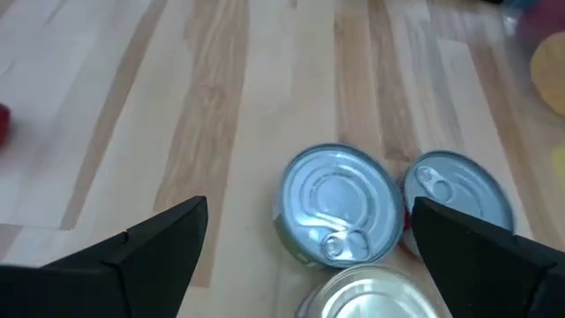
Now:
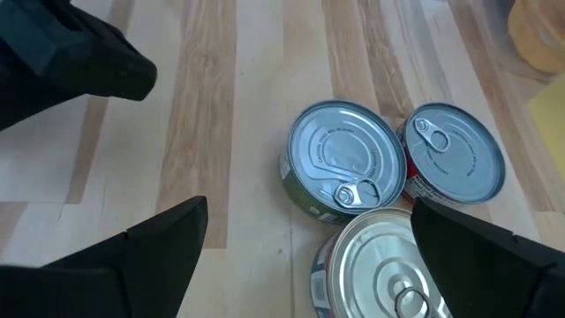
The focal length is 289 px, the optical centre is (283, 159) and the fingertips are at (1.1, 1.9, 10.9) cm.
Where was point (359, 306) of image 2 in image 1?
out of view
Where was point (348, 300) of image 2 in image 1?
out of view
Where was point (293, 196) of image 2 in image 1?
[282, 239]
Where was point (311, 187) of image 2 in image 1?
[298, 234]
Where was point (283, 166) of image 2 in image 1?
[274, 207]
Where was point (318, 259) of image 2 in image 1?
[299, 311]
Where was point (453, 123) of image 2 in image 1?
[460, 173]
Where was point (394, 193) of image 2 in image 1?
[386, 246]
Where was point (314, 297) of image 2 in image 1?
out of view
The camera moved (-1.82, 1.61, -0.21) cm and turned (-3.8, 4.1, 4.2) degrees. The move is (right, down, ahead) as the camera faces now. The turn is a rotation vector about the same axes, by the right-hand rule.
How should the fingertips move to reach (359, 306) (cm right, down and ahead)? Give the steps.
Same point in image 1: out of view, so can't triangulate
Depth by eye ≈ 14.8 cm
Right of the camera = (x - centre x) · depth / focal length = (359 - 283) · 14.8 / 289 = 3.9 cm
Down from the camera = (y - centre y) · depth / focal length = (306 - 159) · 14.8 / 289 = 7.5 cm
Offset = (right, down, depth) - fingertips = (3.9, 7.5, 14.8) - (1.1, 1.9, 10.9) = (2.8, 5.6, 3.9) cm
Between the fingers? no
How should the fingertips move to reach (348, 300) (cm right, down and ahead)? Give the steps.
Same point in image 1: out of view, so can't triangulate
Depth by eye ≈ 14.7 cm
Right of the camera = (x - centre x) · depth / focal length = (348 - 283) · 14.7 / 289 = 3.3 cm
Down from the camera = (y - centre y) · depth / focal length = (300 - 159) · 14.7 / 289 = 7.2 cm
Offset = (right, down, depth) - fingertips = (3.3, 7.2, 14.7) - (1.1, 1.9, 10.9) = (2.2, 5.3, 3.8) cm
Between the fingers? no
